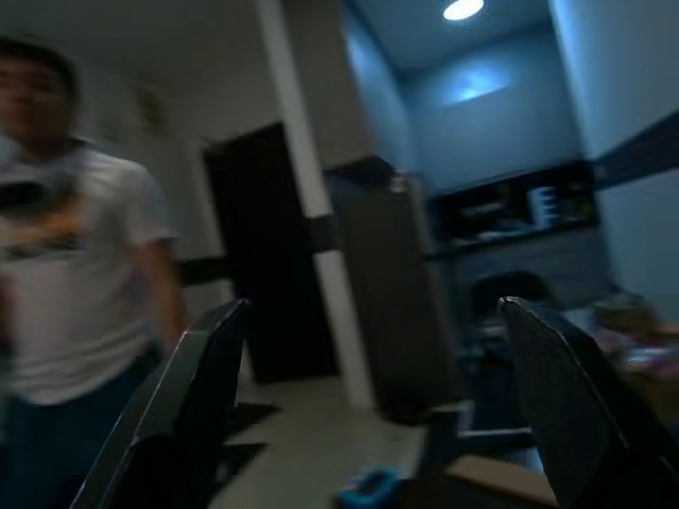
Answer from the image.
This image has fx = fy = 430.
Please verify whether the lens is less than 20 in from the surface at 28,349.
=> Nope
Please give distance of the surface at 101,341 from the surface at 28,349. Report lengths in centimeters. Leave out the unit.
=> 15.2
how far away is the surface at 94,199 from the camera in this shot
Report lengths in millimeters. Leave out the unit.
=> 1026
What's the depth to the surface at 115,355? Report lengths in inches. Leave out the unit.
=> 41.7
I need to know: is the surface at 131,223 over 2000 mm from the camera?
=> Nope
